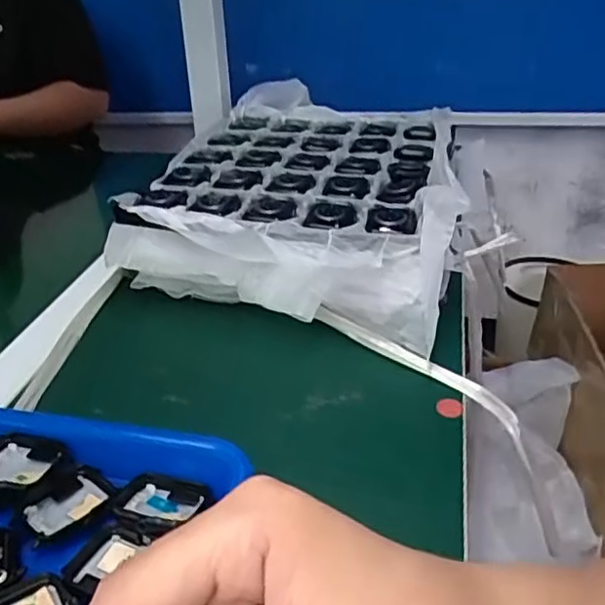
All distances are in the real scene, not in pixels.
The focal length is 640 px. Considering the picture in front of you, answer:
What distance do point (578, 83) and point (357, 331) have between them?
0.791 m

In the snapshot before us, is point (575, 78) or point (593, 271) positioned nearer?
point (593, 271)

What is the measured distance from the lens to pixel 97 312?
49.3cm

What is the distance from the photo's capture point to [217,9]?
2.402 feet

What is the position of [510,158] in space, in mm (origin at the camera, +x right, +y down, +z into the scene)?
(344, -238, 1051)

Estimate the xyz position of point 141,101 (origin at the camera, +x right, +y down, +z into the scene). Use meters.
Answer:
(-0.299, -0.373, 1.185)

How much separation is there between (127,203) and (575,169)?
80.0cm

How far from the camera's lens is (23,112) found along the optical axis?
1.151 meters

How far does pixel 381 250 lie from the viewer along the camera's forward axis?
459 mm

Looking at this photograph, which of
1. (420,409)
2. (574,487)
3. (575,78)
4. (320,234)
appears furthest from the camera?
(575,78)

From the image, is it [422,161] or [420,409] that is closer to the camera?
[420,409]

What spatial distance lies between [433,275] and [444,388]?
79 millimetres

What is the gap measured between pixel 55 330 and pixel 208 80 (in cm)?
38.7

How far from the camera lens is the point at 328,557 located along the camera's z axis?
0.532 feet

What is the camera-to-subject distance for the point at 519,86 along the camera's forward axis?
103.2cm

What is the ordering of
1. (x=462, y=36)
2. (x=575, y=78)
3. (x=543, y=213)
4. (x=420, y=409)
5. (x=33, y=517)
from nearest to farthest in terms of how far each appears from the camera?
1. (x=33, y=517)
2. (x=420, y=409)
3. (x=462, y=36)
4. (x=575, y=78)
5. (x=543, y=213)

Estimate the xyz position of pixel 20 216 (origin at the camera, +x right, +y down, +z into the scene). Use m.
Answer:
(-0.575, -0.176, 1.297)

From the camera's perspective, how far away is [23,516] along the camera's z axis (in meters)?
0.313

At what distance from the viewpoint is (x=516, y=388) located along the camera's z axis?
86.2 centimetres

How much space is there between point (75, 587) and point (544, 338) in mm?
912

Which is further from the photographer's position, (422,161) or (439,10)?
(439,10)

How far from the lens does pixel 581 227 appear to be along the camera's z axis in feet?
3.730

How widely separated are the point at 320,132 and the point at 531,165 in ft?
1.795
